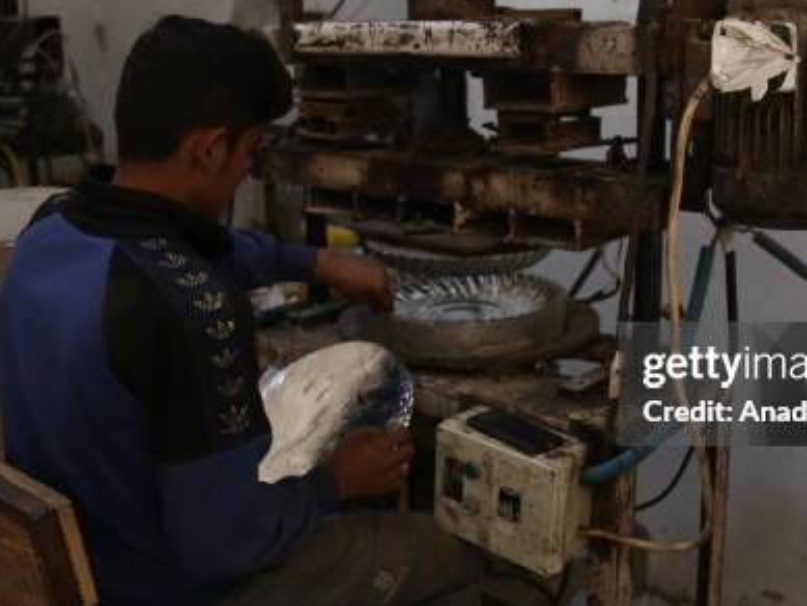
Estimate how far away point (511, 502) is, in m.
1.334
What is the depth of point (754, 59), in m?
1.194
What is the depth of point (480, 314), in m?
1.640
